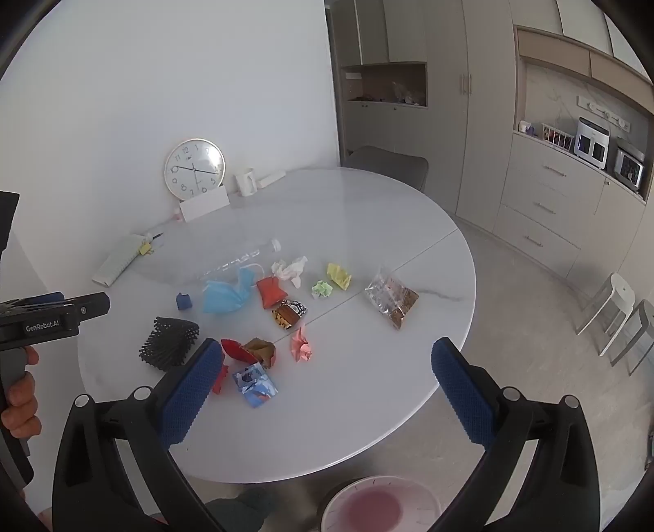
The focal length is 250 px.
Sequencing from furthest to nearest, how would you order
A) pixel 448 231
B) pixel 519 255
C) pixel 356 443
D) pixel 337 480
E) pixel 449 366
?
pixel 519 255
pixel 337 480
pixel 448 231
pixel 356 443
pixel 449 366

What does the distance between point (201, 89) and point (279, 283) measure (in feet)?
2.673

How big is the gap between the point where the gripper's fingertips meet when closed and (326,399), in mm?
270

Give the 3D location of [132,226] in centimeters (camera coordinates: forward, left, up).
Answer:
(79.3, 79.4, 18.1)

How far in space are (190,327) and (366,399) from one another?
1.129 feet

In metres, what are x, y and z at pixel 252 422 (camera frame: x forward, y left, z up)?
(0.322, 0.113, -0.229)

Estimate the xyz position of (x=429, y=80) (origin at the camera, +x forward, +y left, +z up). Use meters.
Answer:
(1.513, -0.849, 1.570)

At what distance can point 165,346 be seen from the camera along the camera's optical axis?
0.399m

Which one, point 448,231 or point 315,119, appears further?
point 315,119

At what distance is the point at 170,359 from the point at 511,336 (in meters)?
1.538

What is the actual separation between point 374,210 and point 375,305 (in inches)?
16.02

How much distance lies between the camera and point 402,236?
0.646 meters

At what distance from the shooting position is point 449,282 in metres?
0.501

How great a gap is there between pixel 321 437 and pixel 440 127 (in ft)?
7.297

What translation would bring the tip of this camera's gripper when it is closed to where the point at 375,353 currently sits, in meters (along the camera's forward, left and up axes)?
(0.271, -0.079, -0.101)

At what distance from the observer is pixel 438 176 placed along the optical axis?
1994mm

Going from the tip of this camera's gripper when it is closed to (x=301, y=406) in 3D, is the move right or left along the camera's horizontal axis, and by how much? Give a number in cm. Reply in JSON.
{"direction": "left", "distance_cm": 3.9}

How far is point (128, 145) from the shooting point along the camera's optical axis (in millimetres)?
627

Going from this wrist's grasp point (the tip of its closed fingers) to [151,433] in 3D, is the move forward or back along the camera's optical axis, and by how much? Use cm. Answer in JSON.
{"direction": "back", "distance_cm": 8.2}

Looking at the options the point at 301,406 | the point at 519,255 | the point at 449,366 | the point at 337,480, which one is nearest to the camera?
the point at 449,366

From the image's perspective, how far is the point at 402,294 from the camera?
44.8 cm

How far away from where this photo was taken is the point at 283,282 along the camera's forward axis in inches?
21.70

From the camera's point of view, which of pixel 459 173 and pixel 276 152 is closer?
pixel 276 152

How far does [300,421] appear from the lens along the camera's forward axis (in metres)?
0.322

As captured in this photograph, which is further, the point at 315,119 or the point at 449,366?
the point at 315,119

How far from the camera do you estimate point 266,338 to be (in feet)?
1.450

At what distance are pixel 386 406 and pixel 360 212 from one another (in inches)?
22.63
